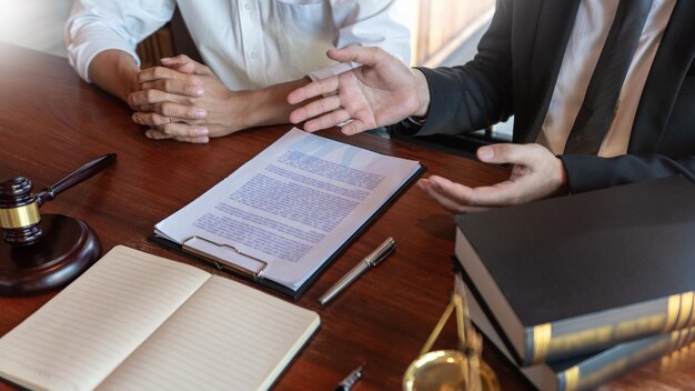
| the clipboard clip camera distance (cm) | 103.7 |
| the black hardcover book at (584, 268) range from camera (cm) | 86.0 |
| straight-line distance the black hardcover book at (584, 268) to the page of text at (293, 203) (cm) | 37.6 |
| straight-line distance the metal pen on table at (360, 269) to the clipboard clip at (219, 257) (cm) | 15.0 |
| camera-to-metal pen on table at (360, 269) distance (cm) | 101.3 |
